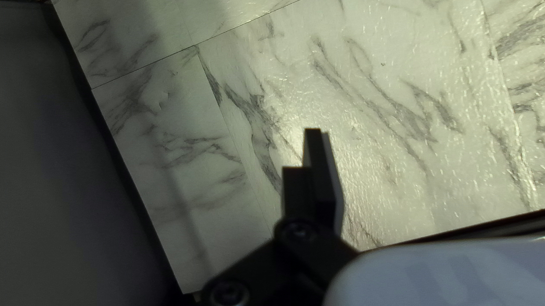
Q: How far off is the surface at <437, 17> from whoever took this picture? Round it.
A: approximately 46 cm
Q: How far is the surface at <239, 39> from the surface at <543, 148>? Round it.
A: approximately 35 cm
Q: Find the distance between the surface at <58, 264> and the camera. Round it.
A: approximately 48 cm
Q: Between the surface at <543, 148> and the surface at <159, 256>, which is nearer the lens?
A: the surface at <543, 148>
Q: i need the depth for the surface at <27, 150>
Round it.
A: approximately 48 cm
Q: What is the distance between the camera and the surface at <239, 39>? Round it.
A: approximately 51 cm
